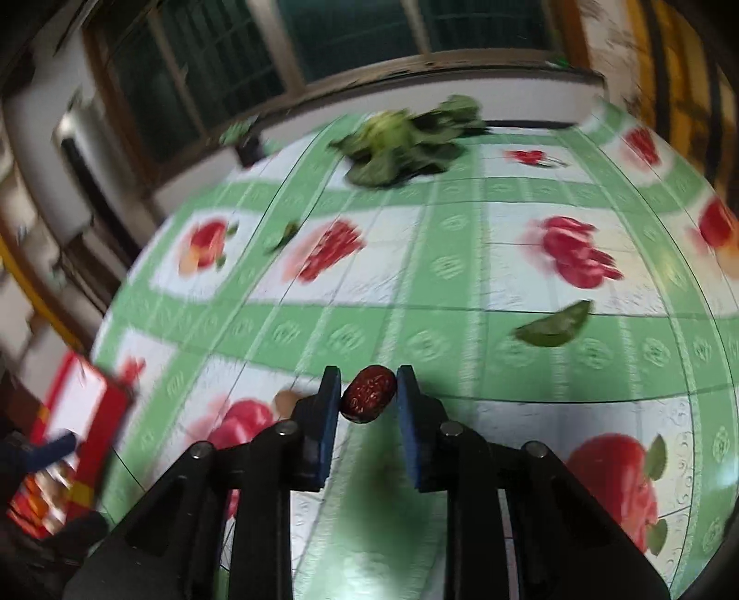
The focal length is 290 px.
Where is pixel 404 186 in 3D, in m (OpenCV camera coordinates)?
(0.044, -0.136, 0.306)

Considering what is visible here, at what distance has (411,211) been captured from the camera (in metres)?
0.26

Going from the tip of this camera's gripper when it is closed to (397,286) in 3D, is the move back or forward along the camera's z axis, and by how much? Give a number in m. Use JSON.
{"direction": "forward", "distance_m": 0.068}

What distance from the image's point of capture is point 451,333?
159mm

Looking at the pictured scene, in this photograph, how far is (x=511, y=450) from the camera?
0.234 ft

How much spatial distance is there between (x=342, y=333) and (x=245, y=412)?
0.08 meters

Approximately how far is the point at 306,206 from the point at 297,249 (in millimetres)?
92

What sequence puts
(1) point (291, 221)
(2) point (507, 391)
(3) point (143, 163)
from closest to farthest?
(2) point (507, 391) → (1) point (291, 221) → (3) point (143, 163)

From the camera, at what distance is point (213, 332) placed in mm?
230

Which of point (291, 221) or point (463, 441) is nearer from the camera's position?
point (463, 441)

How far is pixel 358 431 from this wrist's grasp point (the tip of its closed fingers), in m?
0.03

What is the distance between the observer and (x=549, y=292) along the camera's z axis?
15.4cm

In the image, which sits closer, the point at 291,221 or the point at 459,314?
the point at 459,314

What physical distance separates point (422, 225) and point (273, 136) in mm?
1251

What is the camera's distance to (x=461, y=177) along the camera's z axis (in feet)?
0.94

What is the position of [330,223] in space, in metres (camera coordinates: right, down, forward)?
(-0.037, -0.086, 0.293)

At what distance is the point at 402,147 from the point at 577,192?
0.21m

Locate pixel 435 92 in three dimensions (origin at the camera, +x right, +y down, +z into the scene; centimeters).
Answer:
(27.4, -83.7, 86.4)

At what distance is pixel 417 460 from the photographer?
0.07 m

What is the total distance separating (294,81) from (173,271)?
47.86 inches

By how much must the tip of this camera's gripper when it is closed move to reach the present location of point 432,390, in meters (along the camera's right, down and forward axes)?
(0.033, 0.008, 0.010)

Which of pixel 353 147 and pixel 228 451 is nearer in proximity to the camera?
pixel 228 451

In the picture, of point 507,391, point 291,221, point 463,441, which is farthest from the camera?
point 291,221

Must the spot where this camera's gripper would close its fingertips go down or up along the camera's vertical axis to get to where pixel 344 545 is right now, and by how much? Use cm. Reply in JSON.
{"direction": "down", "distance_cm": 7.4}

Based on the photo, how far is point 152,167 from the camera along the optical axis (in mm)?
1370

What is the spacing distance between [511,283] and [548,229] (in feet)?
0.25

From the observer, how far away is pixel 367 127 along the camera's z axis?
0.31m
